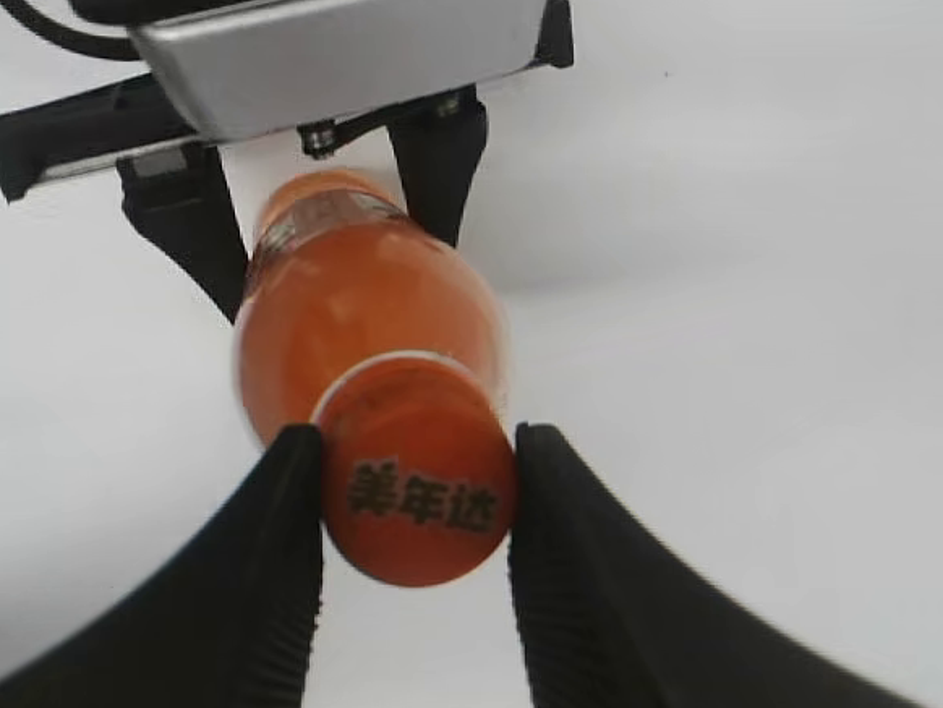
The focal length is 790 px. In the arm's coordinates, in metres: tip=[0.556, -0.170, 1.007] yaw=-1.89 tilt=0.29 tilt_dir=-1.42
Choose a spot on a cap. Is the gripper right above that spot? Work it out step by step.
Cap: at (413, 493)
Where the gripper would land: (420, 492)
Gap right in the picture: about -0.004 m
Gap up in the picture: about 0.007 m
Picture right, in the arm's axes = (cos(yaw), sin(yaw)) = (cos(-1.89), sin(-1.89)) = (-0.314, -0.949)
Picture up, in the arm's axes = (-sin(yaw), cos(yaw)) = (0.949, -0.314)
Move = gap right * picture right + gap up * picture up = -0.004 * (-0.314, -0.949) + 0.007 * (0.949, -0.314) = (0.008, 0.002) m
New position = tip + move = (0.556, -0.170) + (0.008, 0.002) = (0.564, -0.168) m
Length of the move = sqrt(0.008^2 + 0.002^2) = 0.008 m
Lined up (within 0.02 m)? 0.008 < 0.02, so yes
